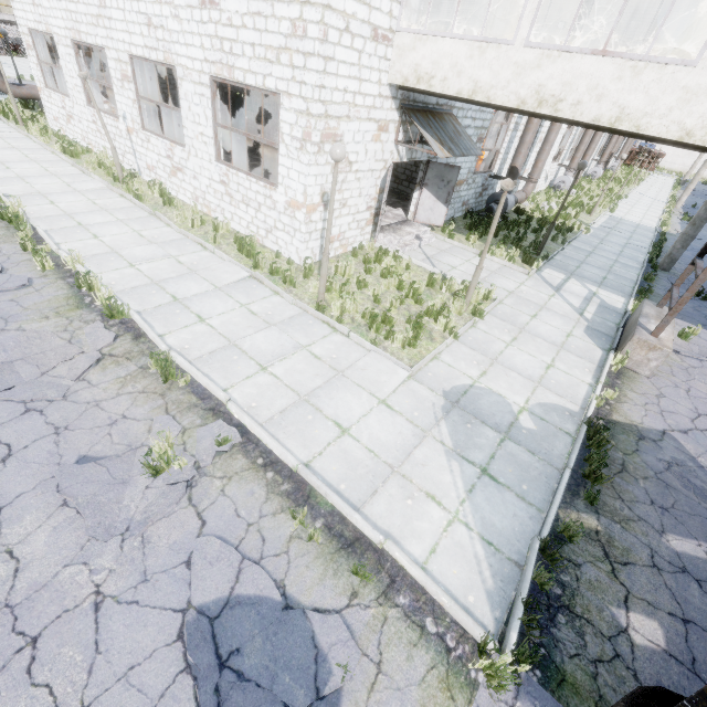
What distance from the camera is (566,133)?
2650cm

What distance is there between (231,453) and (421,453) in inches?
114

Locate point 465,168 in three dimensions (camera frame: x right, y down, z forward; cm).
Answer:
(480, -793, 1514)

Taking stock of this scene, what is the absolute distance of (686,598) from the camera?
4.50 m

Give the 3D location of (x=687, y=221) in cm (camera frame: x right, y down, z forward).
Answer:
(2439, -963, 2580)

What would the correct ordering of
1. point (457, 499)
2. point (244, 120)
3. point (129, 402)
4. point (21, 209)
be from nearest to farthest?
point (457, 499), point (129, 402), point (21, 209), point (244, 120)

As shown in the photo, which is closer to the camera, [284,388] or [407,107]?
[284,388]

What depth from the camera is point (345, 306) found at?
8.38 meters

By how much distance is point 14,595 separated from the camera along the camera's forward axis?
3.49 metres

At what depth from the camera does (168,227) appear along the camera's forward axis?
1087 centimetres

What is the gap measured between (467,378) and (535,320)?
3.92 metres

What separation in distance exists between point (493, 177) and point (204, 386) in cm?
1749

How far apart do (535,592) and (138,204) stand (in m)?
14.3

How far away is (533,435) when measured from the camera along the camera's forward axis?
6.33m

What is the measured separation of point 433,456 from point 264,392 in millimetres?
3017

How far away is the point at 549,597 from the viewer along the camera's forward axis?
4258mm

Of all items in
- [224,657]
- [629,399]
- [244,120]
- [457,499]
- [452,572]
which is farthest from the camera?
[244,120]

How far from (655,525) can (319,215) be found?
31.1 feet

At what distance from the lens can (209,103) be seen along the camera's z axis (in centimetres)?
995

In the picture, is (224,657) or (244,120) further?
(244,120)

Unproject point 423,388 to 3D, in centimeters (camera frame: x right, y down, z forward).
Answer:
(136, 68, 687)

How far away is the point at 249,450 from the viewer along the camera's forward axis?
5188mm
